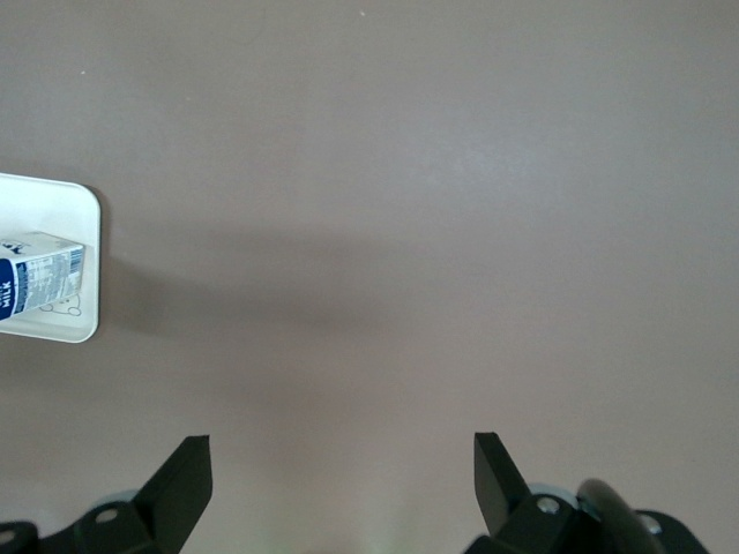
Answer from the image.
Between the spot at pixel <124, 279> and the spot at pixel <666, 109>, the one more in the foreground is the spot at pixel <666, 109>.
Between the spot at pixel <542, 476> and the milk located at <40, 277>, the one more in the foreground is the milk located at <40, 277>.
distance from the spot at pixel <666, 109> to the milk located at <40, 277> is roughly 30.5 inches
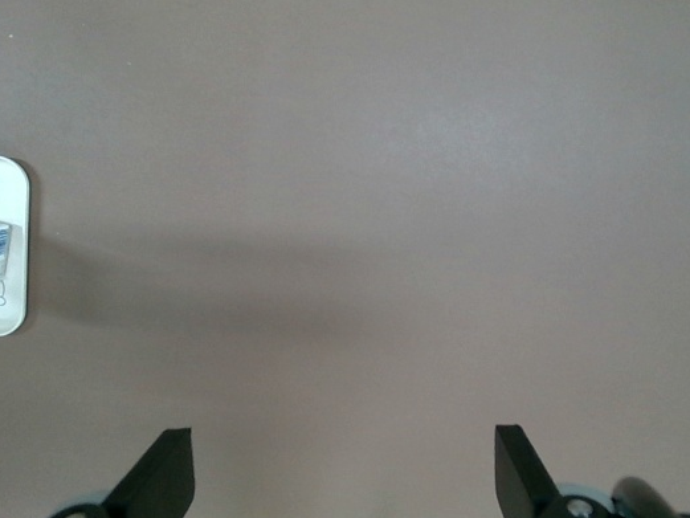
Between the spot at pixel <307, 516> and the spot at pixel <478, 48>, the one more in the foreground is the spot at pixel <478, 48>.
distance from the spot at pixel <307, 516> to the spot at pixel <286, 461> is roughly 3.2 inches
